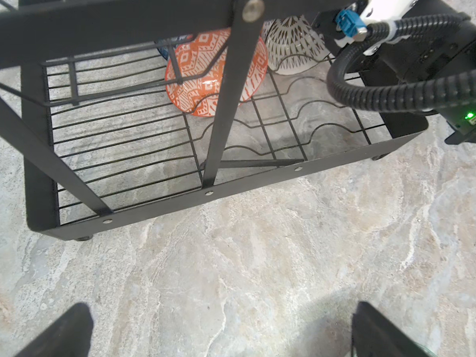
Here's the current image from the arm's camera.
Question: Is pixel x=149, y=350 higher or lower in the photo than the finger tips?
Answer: Lower.

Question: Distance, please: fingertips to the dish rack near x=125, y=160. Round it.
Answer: 26 cm.

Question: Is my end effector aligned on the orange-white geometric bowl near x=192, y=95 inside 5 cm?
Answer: Yes.

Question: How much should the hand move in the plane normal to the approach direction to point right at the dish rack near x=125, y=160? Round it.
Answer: 11 cm left; 5 cm down.

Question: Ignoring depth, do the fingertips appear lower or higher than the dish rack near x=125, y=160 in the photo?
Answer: Lower.

